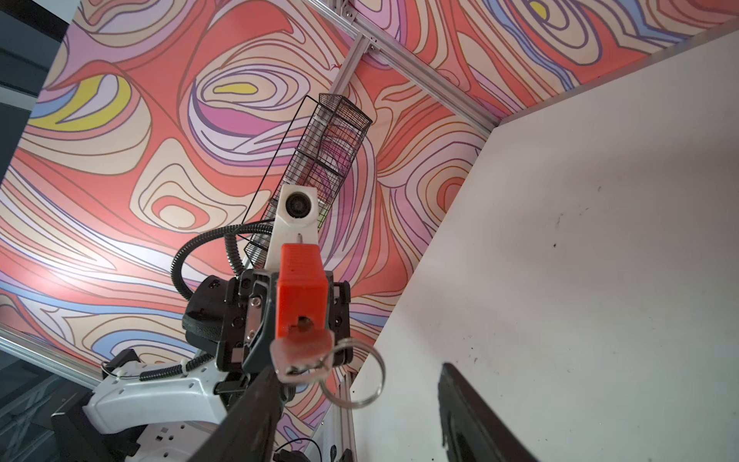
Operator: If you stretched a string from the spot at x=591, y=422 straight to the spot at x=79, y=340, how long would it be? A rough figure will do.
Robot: 1.01 m
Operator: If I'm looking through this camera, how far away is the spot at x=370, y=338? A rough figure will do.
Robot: 0.73 m
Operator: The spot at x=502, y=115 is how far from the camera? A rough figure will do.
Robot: 0.63 m
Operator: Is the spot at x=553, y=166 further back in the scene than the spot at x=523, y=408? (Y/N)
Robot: Y
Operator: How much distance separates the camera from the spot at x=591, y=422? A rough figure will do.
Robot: 0.21 m
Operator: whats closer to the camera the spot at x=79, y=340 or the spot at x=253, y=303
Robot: the spot at x=253, y=303
